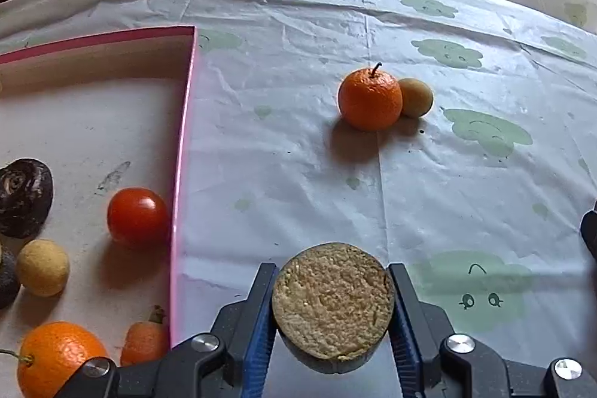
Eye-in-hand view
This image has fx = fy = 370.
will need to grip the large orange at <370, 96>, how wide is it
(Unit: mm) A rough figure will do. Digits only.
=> 36
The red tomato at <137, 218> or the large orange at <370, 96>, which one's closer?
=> red tomato
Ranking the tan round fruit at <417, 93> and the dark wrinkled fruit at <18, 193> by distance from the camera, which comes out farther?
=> tan round fruit
